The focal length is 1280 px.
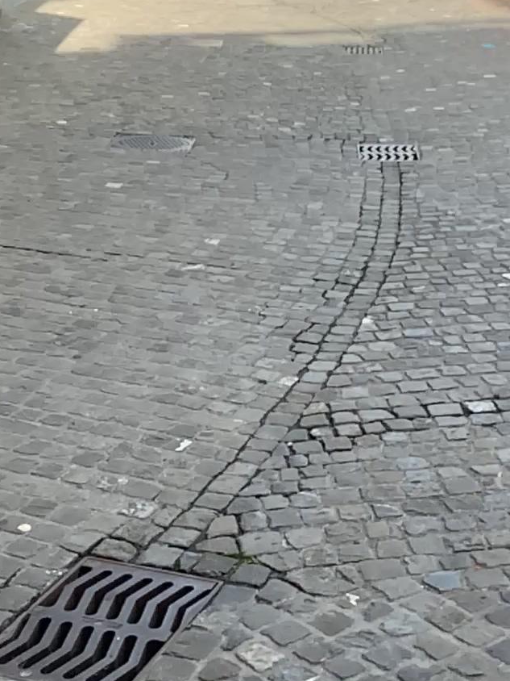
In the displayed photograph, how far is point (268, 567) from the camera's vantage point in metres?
3.11

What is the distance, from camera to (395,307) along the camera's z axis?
4906mm

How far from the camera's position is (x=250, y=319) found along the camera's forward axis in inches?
190

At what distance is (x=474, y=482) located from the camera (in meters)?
3.50

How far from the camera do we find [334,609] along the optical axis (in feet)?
9.53

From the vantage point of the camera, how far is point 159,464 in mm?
3693

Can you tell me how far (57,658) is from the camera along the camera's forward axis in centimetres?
277

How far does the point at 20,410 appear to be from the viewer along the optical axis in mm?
4055
